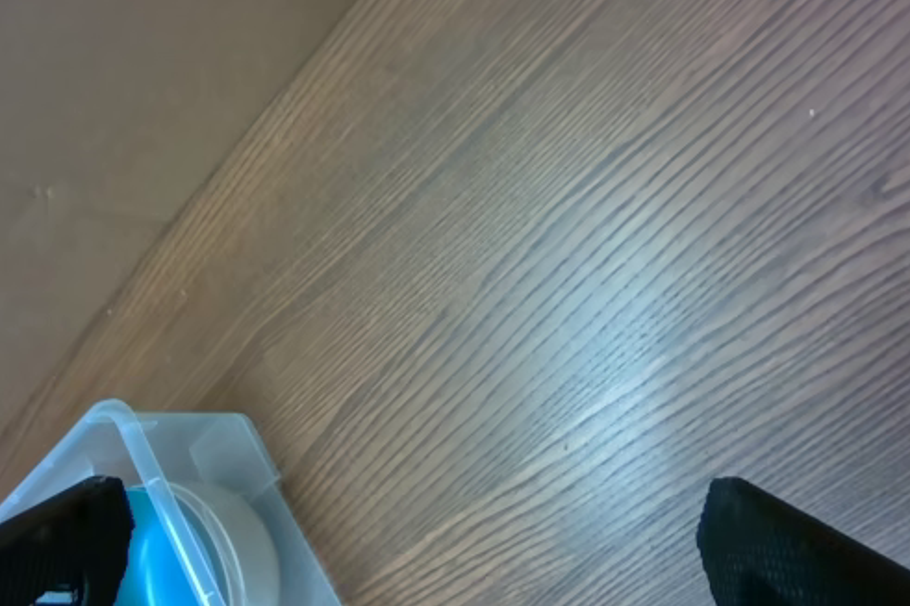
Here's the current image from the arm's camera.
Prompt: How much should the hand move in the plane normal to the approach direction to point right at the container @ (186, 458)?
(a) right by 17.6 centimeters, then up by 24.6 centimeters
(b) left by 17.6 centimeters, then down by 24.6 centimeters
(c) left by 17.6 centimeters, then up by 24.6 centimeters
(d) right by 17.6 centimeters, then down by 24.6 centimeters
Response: b

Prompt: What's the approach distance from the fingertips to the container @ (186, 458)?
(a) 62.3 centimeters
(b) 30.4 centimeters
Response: b

